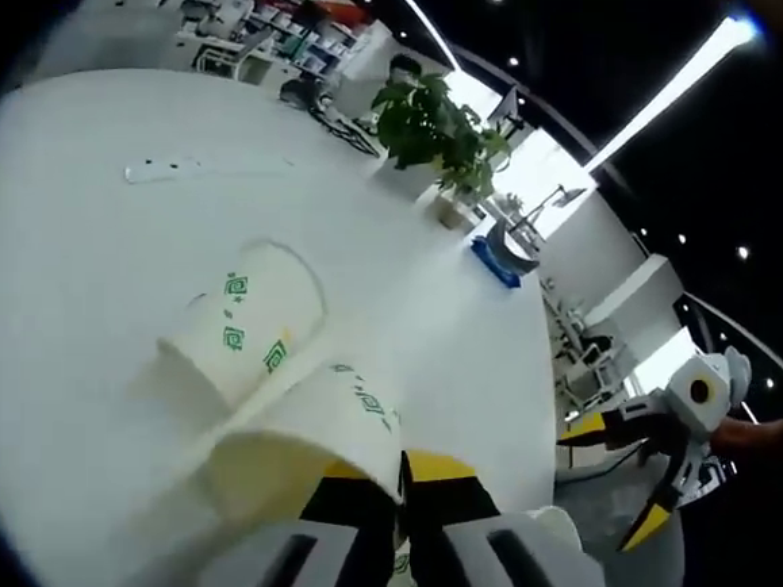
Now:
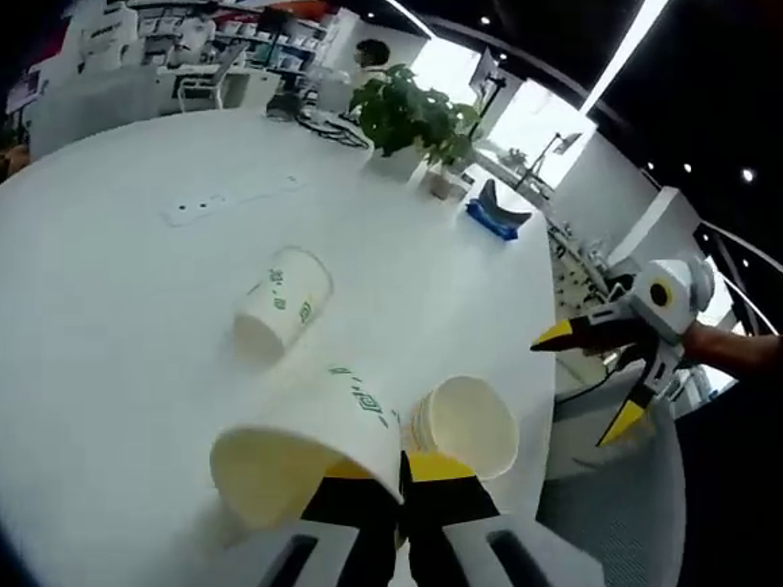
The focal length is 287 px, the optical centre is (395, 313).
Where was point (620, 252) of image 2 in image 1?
[598, 312]
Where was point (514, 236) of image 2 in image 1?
[517, 283]
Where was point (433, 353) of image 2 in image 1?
[437, 424]
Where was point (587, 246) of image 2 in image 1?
[567, 303]
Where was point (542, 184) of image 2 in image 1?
[535, 234]
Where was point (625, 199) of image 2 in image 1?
[612, 261]
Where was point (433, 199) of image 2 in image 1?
[439, 226]
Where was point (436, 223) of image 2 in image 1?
[438, 253]
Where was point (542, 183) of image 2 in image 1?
[536, 233]
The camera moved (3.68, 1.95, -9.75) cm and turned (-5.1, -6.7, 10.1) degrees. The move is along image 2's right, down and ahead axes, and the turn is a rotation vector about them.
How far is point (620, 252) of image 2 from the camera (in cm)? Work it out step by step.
Match in image 1: (598, 312)
Lens distortion: too large to triangulate
Depth by eye ≈ 371.2 cm
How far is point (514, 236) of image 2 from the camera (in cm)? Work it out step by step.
Match in image 1: (517, 283)
Lens distortion: too large to triangulate
Depth by eye ≈ 77.3 cm
